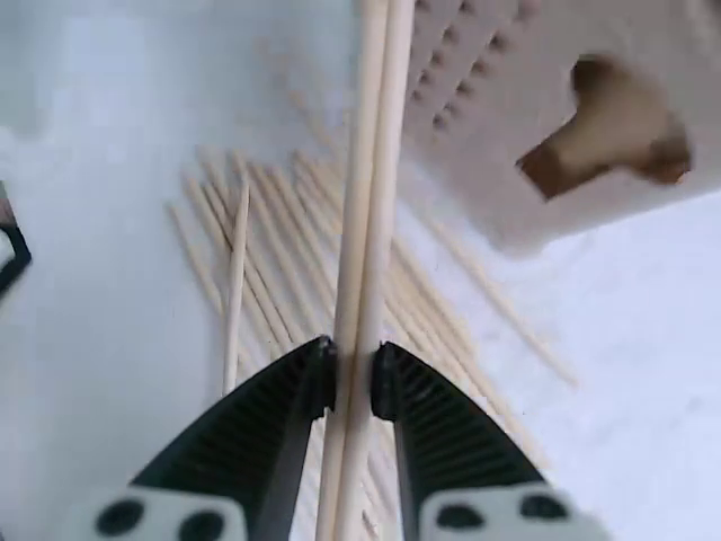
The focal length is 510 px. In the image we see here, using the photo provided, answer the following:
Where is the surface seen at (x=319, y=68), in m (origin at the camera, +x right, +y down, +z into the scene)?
(-0.019, -0.106, 0.279)

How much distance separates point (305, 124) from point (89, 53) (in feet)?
0.355

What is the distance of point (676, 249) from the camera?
32.2cm

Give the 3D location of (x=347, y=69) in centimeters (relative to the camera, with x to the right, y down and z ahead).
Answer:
(-0.4, -10.7, 28.4)

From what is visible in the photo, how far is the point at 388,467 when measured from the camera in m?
0.249

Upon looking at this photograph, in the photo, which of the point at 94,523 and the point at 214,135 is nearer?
the point at 94,523

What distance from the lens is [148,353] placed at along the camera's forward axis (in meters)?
0.233

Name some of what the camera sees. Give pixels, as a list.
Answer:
- basket (528, 79)

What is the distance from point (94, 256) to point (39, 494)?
101 millimetres

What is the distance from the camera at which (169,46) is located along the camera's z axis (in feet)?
0.842

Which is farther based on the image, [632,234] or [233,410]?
[632,234]

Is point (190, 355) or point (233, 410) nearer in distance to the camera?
point (233, 410)

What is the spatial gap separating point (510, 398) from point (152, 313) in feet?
0.613

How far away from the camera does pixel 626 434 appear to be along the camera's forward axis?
0.292m

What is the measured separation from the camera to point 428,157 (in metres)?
0.277

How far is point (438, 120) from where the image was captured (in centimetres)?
24.6

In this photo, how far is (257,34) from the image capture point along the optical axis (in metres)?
0.272

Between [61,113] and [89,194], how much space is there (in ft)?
0.135
